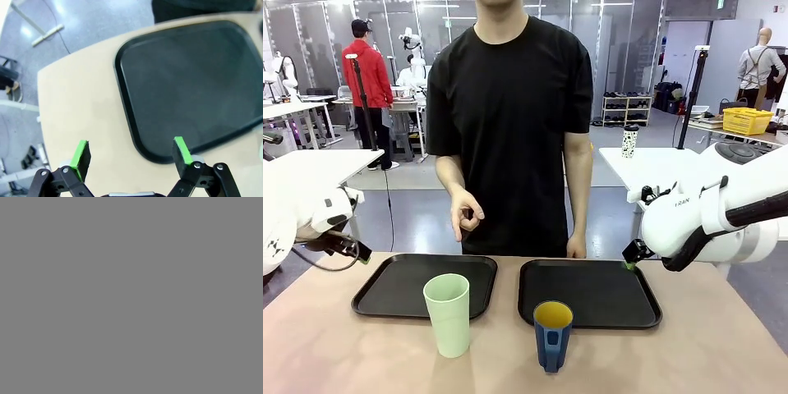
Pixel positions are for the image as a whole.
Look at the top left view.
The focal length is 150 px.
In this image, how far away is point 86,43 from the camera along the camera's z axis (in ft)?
4.38

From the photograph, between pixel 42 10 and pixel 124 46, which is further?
pixel 42 10

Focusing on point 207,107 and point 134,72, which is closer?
point 207,107

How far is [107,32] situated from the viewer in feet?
4.33

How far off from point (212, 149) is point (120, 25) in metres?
1.38

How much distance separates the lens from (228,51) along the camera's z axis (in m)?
0.27

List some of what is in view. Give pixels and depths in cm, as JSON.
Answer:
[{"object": "floor", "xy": [62, 16], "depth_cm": 149.0}, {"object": "black tray", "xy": [197, 82], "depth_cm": 27.1}]

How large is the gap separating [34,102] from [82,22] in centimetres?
98.9

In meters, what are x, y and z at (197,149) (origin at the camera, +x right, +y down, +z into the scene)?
(0.120, 0.089, 0.245)

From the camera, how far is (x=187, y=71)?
0.28m

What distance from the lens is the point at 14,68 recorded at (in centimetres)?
147.2

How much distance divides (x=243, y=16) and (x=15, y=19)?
9.910 ft

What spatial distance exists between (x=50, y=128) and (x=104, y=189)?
0.18m

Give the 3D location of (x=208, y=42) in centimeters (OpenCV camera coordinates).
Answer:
(17.0, -12.9, 28.3)

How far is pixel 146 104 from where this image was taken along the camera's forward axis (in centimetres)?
27.9

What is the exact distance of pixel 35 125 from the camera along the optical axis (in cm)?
124.3

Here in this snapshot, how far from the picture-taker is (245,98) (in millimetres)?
247

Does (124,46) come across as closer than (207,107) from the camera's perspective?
No
